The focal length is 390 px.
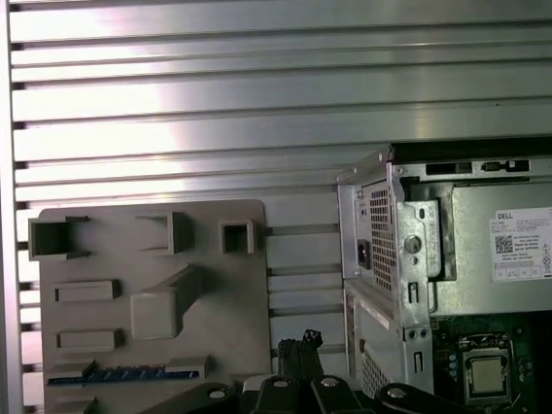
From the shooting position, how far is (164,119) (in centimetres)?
38.2

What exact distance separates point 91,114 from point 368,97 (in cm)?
27.8

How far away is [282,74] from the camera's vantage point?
0.385 metres

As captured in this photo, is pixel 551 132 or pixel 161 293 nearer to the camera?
pixel 161 293

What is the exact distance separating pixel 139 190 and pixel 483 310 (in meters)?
0.310

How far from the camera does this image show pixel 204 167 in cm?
38.2

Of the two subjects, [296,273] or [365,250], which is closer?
[365,250]

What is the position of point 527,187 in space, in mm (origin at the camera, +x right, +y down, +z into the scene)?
(150, -12, 228)

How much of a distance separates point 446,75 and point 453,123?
0.050 m

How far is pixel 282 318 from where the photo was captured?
38.0 cm

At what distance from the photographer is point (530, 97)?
0.392 meters

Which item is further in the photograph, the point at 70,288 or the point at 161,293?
the point at 70,288

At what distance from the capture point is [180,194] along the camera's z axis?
381 millimetres

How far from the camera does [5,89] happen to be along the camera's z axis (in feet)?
1.242

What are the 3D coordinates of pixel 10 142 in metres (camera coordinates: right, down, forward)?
(-0.265, -0.064, 0.377)

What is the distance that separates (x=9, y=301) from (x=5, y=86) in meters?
0.215

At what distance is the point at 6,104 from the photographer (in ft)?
1.241

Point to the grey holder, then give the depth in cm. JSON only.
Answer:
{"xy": [242, 302], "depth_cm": 37.3}
